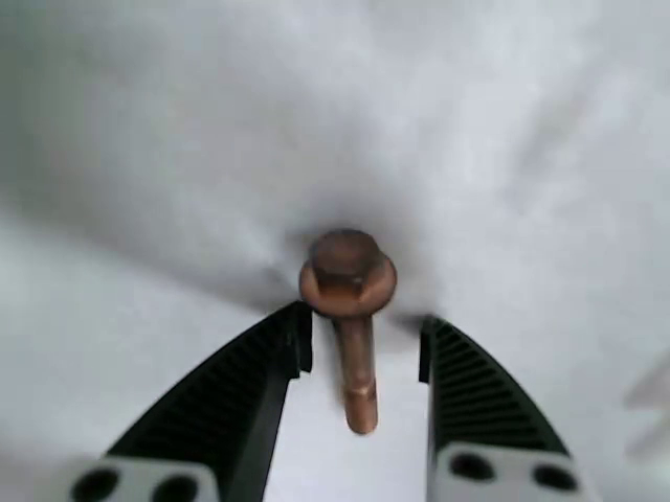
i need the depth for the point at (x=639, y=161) The camera is 10.6 cm from the point at (x=639, y=161).
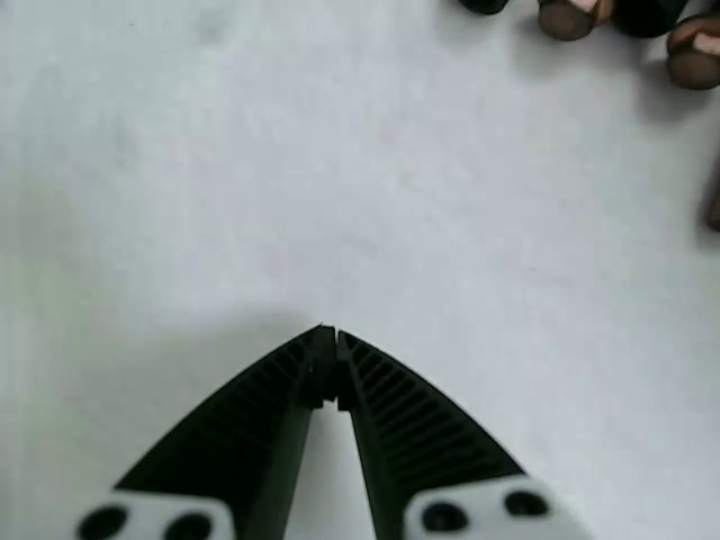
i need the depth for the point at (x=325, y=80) The camera is 14.9 cm from the point at (x=325, y=80).
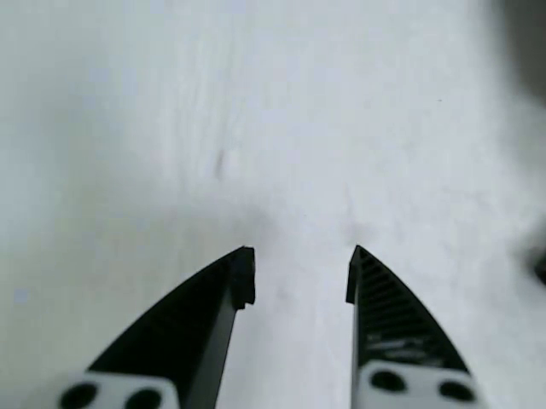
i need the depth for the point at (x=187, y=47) The camera is 20.8 cm from the point at (x=187, y=47).
